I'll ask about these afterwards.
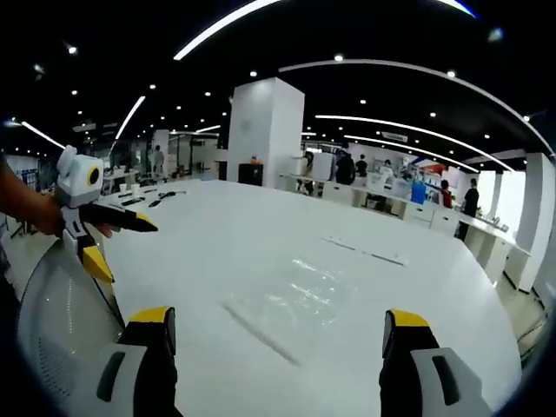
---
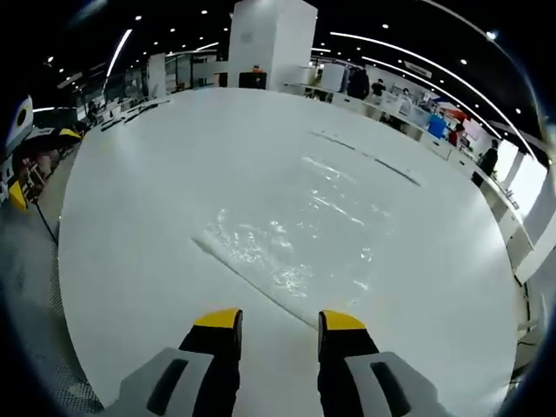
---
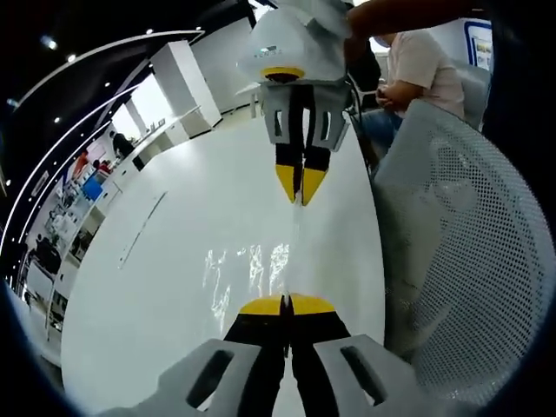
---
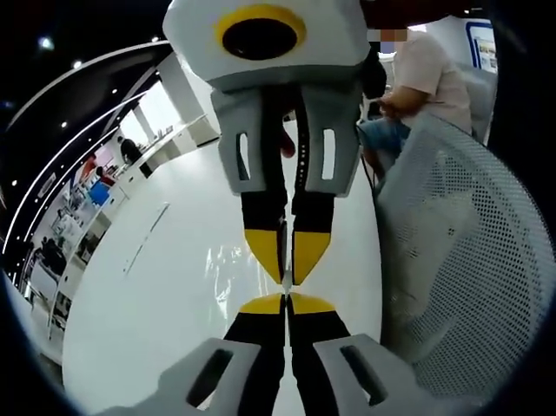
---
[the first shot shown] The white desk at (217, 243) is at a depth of 0.51 m.
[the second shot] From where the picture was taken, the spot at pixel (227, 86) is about 2.40 m away.
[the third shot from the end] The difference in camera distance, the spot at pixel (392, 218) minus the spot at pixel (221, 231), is 0.04 m.
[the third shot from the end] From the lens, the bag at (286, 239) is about 0.18 m away.
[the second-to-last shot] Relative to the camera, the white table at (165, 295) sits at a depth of 0.25 m.
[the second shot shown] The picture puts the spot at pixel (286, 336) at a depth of 0.12 m.
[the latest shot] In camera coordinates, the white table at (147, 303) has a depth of 0.26 m.
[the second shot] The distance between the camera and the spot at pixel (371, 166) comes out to 0.33 m.
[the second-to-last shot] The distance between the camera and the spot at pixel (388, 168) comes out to 0.25 m.
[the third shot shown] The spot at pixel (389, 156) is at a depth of 0.25 m.
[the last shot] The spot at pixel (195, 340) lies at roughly 0.19 m from the camera.
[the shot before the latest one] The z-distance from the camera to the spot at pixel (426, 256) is 0.15 m.
